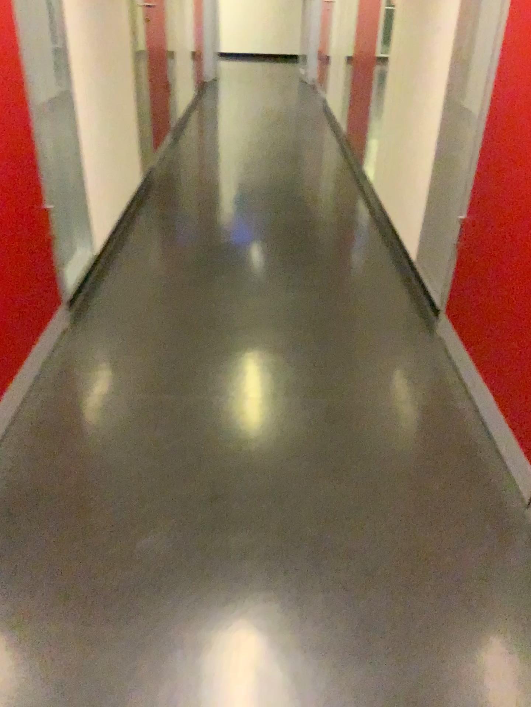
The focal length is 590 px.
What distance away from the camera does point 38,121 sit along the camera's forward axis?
243 centimetres

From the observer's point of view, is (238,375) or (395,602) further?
(238,375)

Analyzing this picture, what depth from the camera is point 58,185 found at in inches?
101

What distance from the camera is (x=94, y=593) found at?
4.40ft

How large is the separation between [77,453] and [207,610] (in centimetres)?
66

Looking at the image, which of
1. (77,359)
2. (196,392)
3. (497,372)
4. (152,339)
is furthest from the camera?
(152,339)

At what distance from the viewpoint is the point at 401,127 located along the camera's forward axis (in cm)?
307

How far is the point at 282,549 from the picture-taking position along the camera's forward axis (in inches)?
57.4

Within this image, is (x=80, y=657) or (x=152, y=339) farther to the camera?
(x=152, y=339)

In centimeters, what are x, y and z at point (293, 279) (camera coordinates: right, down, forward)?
(14, -32, 285)

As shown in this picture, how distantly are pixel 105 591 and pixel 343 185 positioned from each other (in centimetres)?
336

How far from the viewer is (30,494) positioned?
160cm

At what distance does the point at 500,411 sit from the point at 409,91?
1838 mm

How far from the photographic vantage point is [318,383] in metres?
2.09

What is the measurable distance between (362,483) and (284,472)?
0.72 feet

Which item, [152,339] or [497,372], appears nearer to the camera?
[497,372]

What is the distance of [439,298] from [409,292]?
0.38 m

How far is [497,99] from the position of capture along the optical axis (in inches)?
71.6

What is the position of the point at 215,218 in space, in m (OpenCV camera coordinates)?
(-0.29, -0.77, 3.55)

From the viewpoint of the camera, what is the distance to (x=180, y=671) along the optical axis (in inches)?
47.0

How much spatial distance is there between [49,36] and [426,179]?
1.65 metres

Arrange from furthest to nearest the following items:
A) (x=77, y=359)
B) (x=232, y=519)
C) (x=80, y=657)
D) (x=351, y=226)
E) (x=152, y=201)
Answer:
(x=152, y=201) → (x=351, y=226) → (x=77, y=359) → (x=232, y=519) → (x=80, y=657)

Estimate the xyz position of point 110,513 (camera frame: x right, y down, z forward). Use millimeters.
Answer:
(-401, 438, 1543)
